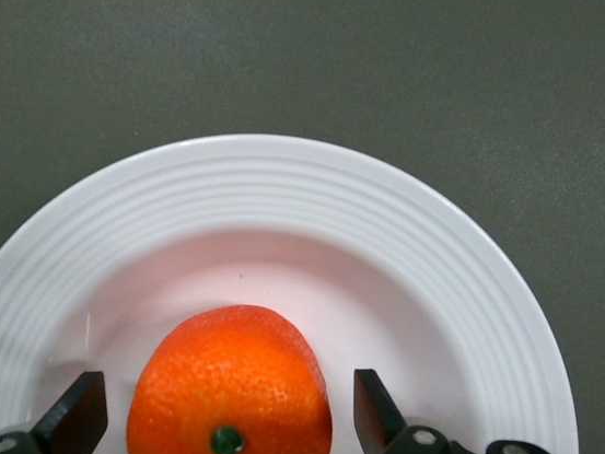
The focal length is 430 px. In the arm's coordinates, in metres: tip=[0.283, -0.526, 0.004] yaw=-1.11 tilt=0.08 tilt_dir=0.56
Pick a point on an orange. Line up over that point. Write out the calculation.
Orange: at (229, 416)
Spot straight below the gripper: (231, 397)
Gap right in the image ≈ 0.003 m
Gap up in the image ≈ 0.012 m, ignoring height (the point only appears below the landing spot because of the viewpoint)
Image right, in the arm's axes = (cos(yaw), sin(yaw)) = (cos(-1.11), sin(-1.11)) = (0.445, -0.896)
Image up, in the arm's axes = (-sin(yaw), cos(yaw)) = (0.896, 0.445)
Move = gap right × image right + gap up × image up = 0.003 × (0.445, -0.896) + 0.012 × (0.896, 0.445) = (0.012, 0.003) m
New position = tip + move = (0.283, -0.526) + (0.012, 0.003) = (0.295, -0.523) m
Distance to move = √(0.012² + 0.003²) = 0.012 m
Lined up before the move (within 0.02 m)? 0.012 < 0.02, so yes
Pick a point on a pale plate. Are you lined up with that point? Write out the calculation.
Pale plate: at (310, 230)
Spot straight below the gripper: (231, 397)
Gap right in the image ≈ 0.031 m
Gap up in the image ≈ 0.064 m
Image right, in the arm's axes = (cos(yaw), sin(yaw)) = (cos(-1.11), sin(-1.11)) = (0.445, -0.896)
Image up, in the arm's axes = (-sin(yaw), cos(yaw)) = (0.896, 0.445)
Move = gap right × image right + gap up × image up = 0.031 × (0.445, -0.896) + 0.064 × (0.896, 0.445) = (0.071, 0.001) m
New position = tip + move = (0.283, -0.526) + (0.071, 0.001) = (0.354, -0.525) m
Distance to move = √(0.071² + 0.001²) = 0.071 m
Lined up (within 0.02 m)? 0.071 ≥ 0.02, so no
